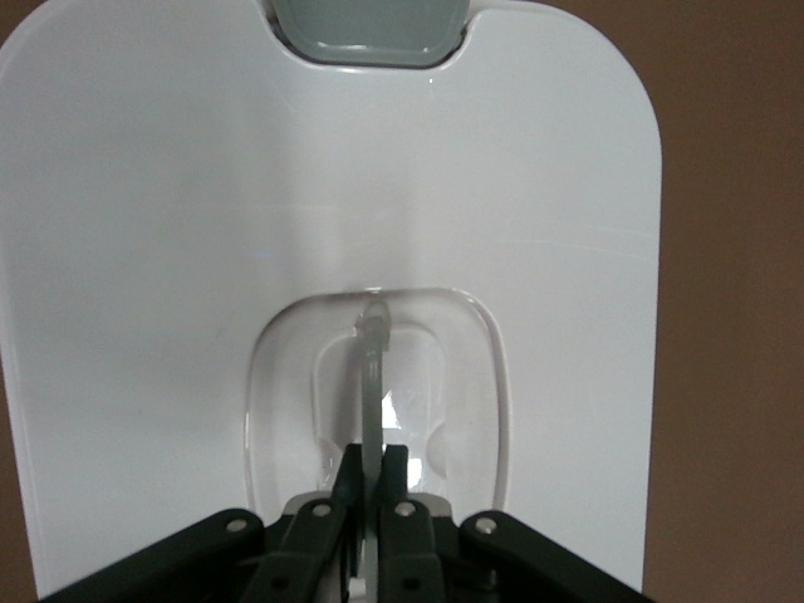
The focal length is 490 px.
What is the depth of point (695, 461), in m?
0.401
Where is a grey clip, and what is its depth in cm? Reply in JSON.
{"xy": [366, 29], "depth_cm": 16.4}
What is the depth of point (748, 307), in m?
0.400
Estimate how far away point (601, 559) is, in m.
0.217
